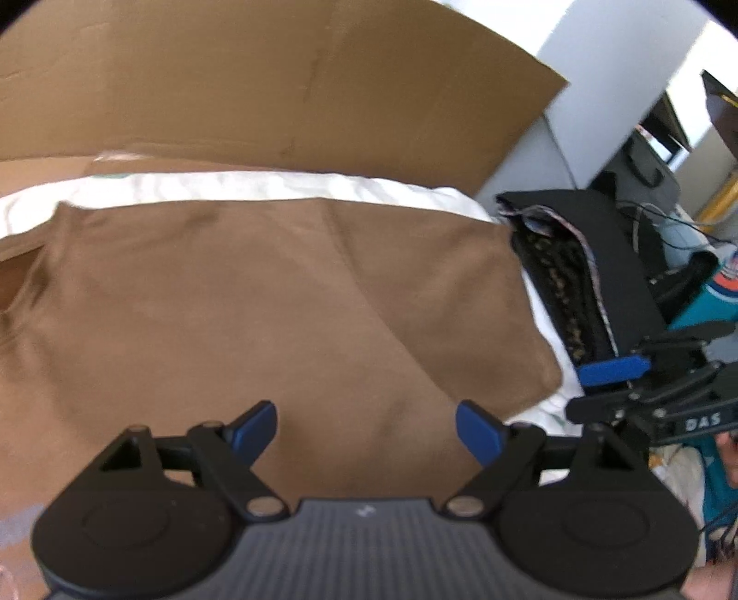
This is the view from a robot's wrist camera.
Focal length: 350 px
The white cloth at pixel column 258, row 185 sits 257 mm from the camera.
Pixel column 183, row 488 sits 61 mm from the camera.
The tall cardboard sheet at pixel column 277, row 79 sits 243 mm from the camera.
